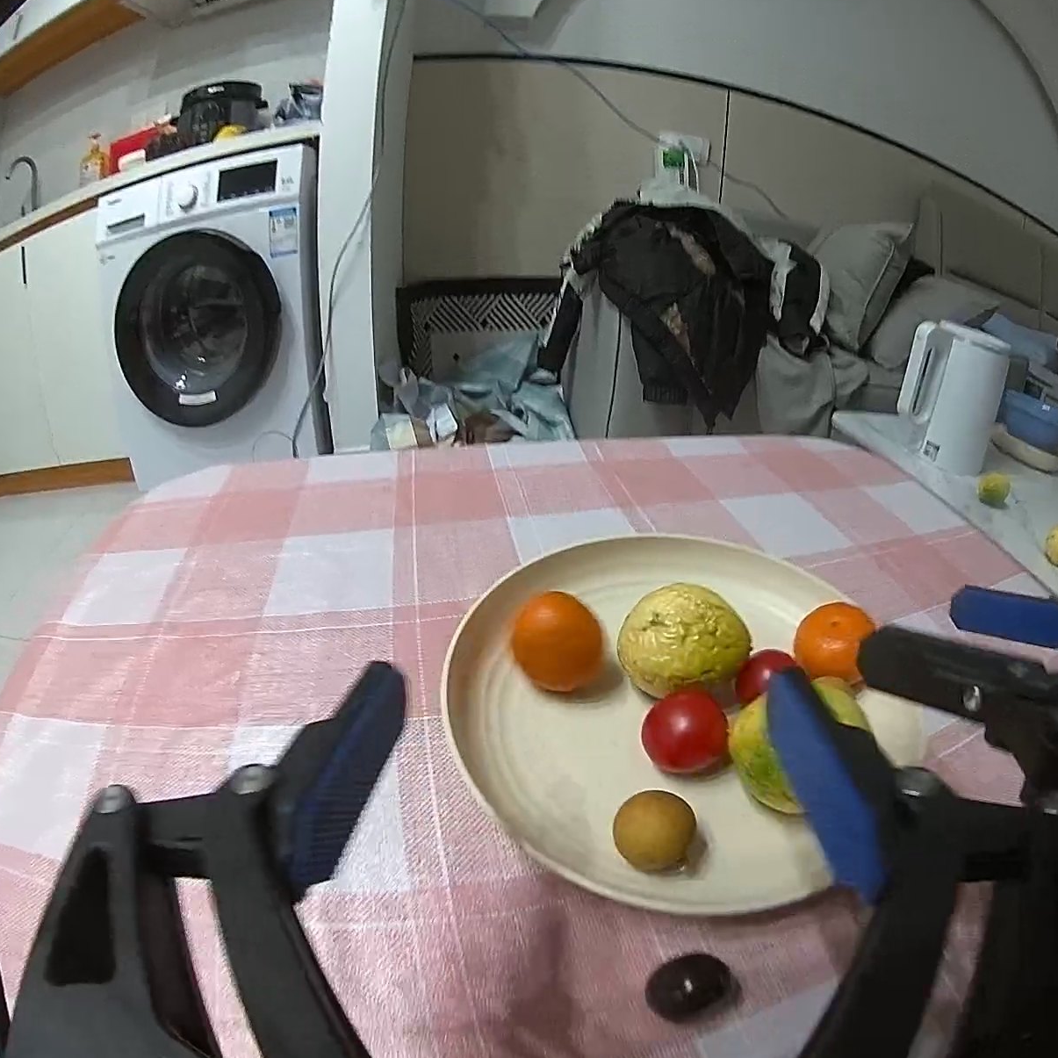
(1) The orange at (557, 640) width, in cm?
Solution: About 3.6 cm, judging by the image.
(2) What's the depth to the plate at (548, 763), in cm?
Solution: Close to 19.1 cm.
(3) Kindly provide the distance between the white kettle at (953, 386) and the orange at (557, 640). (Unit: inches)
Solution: The distance is about 30.6 in.
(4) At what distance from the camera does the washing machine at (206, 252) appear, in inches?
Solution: 35.9 in, roughly.
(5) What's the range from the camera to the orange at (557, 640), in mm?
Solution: Maybe 206 mm.
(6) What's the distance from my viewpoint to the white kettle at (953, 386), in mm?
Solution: It's roughly 668 mm from the lens.
